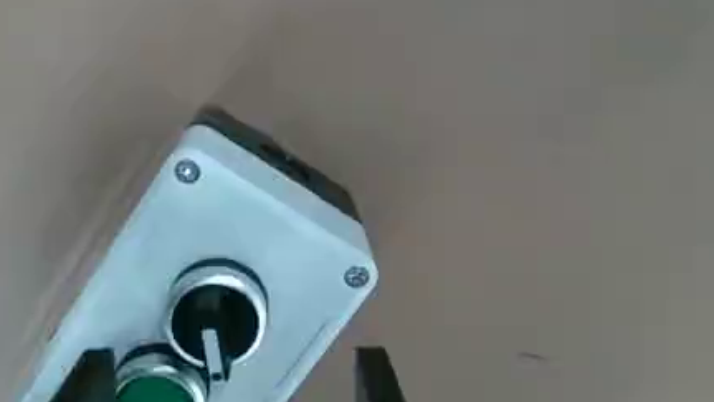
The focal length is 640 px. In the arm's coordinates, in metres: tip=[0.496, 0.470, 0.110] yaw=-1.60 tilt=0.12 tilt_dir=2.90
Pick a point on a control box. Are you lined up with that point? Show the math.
Control box: at (237, 268)
Where the gripper would land: (246, 323)
Offset right in the picture ≈ -0.002 m
Offset up in the picture ≈ 0.014 m
Picture right, in the arm's axes = (cos(yaw), sin(yaw)) = (cos(-1.60), sin(-1.60)) = (-0.029, -1.000)
Picture up, in the arm's axes = (-sin(yaw), cos(yaw)) = (1.000, -0.029)
Move = offset right × picture right + offset up × picture up = -0.002 × (-0.029, -1.000) + 0.014 × (1.000, -0.029) = (0.014, 0.002) m
New position = tip + move = (0.496, 0.470) + (0.014, 0.002) = (0.510, 0.472) m
Length of the move = √(0.014² + 0.002²) = 0.014 m
Lined up (within 0.02 m)? 0.014 < 0.02, so yes
